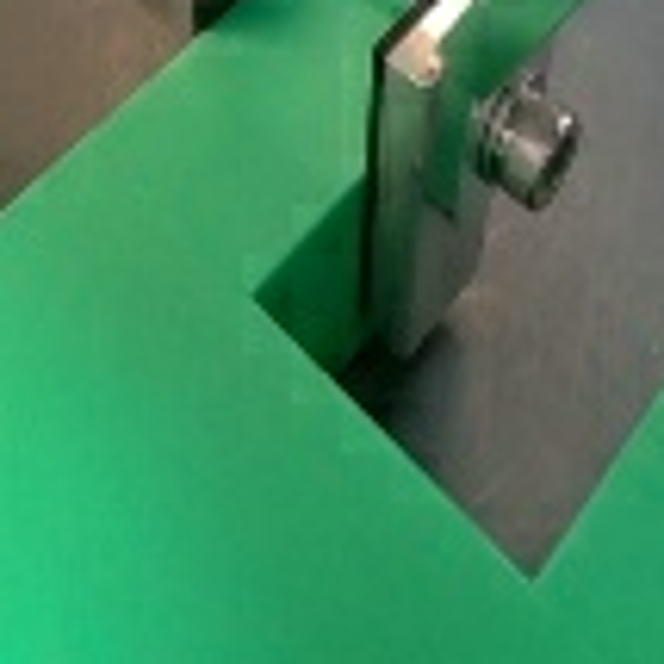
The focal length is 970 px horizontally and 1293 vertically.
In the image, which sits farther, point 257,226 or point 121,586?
point 257,226

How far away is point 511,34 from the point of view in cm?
11.4

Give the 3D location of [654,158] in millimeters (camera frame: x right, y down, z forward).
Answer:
(55, -22, 171)

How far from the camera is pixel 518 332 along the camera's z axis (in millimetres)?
153

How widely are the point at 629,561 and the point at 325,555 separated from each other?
3.1 cm

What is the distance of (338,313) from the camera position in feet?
0.45

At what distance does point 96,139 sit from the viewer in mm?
127

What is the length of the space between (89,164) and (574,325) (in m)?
0.08

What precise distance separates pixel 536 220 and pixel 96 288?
0.08m

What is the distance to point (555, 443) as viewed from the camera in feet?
0.47

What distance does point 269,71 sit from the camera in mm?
134

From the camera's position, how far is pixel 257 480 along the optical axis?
0.10 meters

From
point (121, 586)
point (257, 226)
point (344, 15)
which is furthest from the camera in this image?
point (344, 15)

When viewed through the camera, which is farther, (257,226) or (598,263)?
(598,263)

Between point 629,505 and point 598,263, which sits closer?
point 629,505

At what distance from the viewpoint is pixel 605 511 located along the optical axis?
0.10 meters

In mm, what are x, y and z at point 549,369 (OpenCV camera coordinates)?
(33, 4, 150)

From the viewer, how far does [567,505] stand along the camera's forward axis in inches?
5.49

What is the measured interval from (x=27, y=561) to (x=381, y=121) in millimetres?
55

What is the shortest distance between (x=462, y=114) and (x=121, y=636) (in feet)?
0.19

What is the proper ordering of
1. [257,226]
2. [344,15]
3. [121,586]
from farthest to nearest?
[344,15] > [257,226] > [121,586]

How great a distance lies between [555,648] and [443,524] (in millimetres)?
14

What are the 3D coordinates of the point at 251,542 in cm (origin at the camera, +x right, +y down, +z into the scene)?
(-0.8, 1.6, 9.9)
